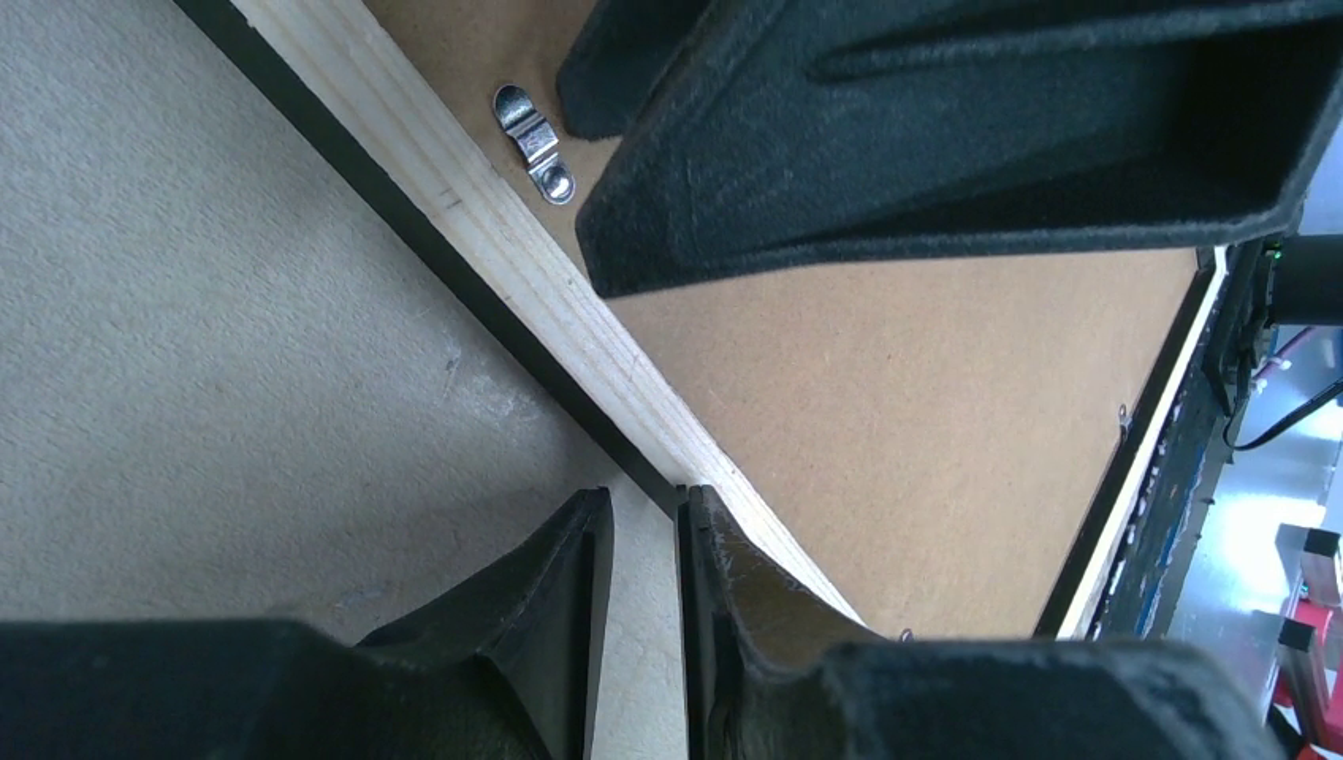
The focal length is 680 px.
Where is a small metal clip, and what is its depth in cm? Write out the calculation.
Pixel: (525, 122)
Edge pixels: (503, 88), (569, 199)
Span in pixels = √((569 - 503)² + (199 - 88)²) = 129 px
True span ≈ 2.3 cm
Distance from the camera = focal length × true span / span in pixels = 680 × 2.3 / 129 = 12.1 cm
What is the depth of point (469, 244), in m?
0.112
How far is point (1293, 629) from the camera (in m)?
0.749
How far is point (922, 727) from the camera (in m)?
0.030
